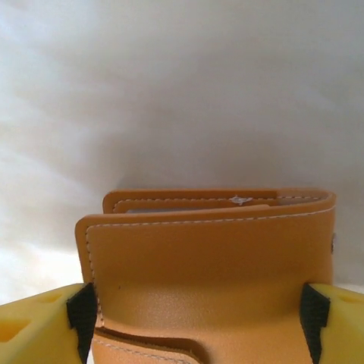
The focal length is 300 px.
The card holder @ x=212, y=262 sits 1.6 cm from the gripper's fingertips.
